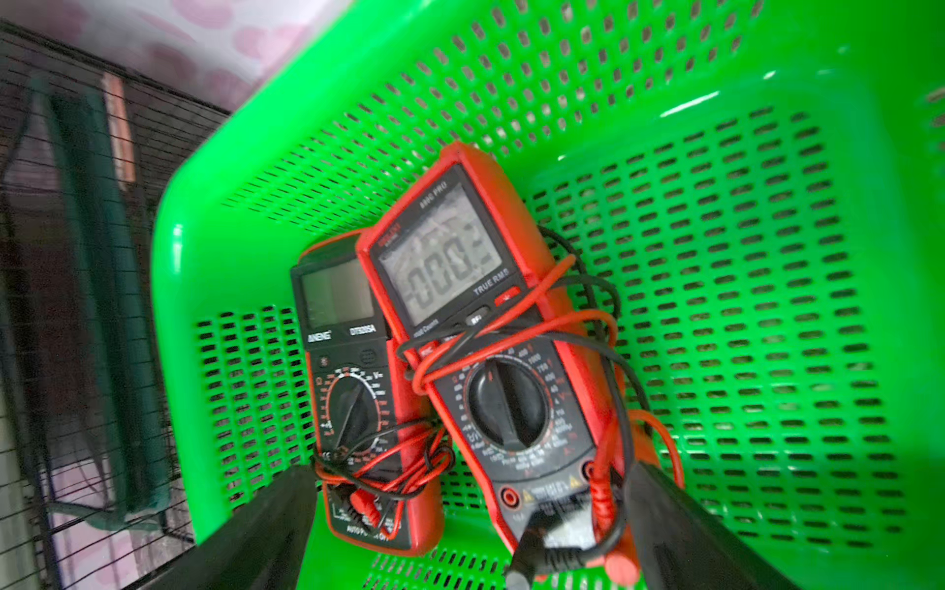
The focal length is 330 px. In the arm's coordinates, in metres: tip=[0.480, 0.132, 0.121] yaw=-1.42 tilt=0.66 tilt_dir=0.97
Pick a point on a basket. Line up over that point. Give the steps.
Basket: pixel (720, 138)
Where the gripper would land: (527, 423)
Gap right in the picture: about 0.068 m
Gap up in the picture: about 0.112 m
Picture right, in the arm's axes = (cos(yaw), sin(yaw)) = (cos(-1.42), sin(-1.42)) = (0.150, -0.989)
Picture up, in the arm's axes = (-sin(yaw), cos(yaw)) = (0.989, 0.150)
Move = gap right * picture right + gap up * picture up = 0.068 * (0.150, -0.989) + 0.112 * (0.989, 0.150) = (0.121, -0.050) m
Goal = tip + move = (0.480, 0.132) + (0.121, -0.050) = (0.601, 0.082) m
Distance to move = sqrt(0.121^2 + (-0.050)^2) = 0.131 m
Lined up to begin with (within 0.02 m)? 0.131 >= 0.02, so no
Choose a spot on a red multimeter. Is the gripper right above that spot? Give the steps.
Red multimeter: pixel (365, 400)
Where the gripper would land: (527, 423)
Gap right in the picture: about -0.106 m
Gap up in the picture: about -0.012 m, ignoring height (the point only appears above the landing spot because of the viewpoint)
Picture right, in the arm's axes = (cos(yaw), sin(yaw)) = (cos(-1.42), sin(-1.42)) = (0.150, -0.989)
Picture up, in the arm's axes = (-sin(yaw), cos(yaw)) = (0.989, 0.150)
Move = gap right * picture right + gap up * picture up = -0.106 * (0.150, -0.989) + (-0.012) * (0.989, 0.150) = (-0.028, 0.103) m
Goal = tip + move = (0.480, 0.132) + (-0.028, 0.103) = (0.452, 0.235) m
Distance to move = sqrt((-0.028)^2 + 0.103^2) = 0.107 m
Lined up (within 0.02 m)? 0.107 >= 0.02, so no
